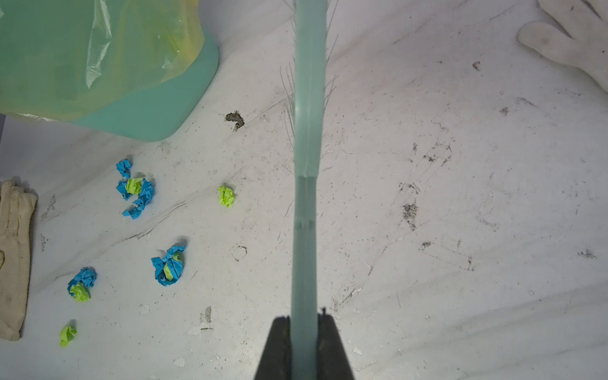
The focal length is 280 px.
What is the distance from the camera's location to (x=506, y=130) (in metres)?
0.292

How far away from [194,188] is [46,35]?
0.223 metres

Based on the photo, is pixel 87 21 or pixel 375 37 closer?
pixel 87 21

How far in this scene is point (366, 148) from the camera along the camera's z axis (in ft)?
1.088

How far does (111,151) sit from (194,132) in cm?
16.0

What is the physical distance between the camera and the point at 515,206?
28.5 centimetres

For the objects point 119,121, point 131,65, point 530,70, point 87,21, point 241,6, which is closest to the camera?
point 87,21

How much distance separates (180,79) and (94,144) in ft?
0.784

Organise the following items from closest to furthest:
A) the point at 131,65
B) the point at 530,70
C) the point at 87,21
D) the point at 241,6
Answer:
the point at 87,21, the point at 131,65, the point at 530,70, the point at 241,6

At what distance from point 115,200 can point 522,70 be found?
22.10 inches

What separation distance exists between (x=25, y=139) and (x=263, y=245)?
1.715 feet

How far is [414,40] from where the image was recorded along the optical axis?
0.326m

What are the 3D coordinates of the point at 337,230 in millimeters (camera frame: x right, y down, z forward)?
(40, 44, 332)

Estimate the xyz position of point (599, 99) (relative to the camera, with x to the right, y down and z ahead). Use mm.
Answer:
(290, -84, 272)

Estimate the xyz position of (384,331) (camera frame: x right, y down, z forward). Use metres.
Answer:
(0.086, 0.140, 0.309)

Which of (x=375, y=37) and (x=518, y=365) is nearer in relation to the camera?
(x=518, y=365)

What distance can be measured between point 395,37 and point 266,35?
0.580 feet

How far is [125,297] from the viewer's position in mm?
411

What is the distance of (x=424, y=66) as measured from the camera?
321mm

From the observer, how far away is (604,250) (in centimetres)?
26.3

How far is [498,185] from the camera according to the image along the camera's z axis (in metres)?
0.290

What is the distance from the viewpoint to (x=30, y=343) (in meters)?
0.456

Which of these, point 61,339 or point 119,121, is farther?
point 61,339
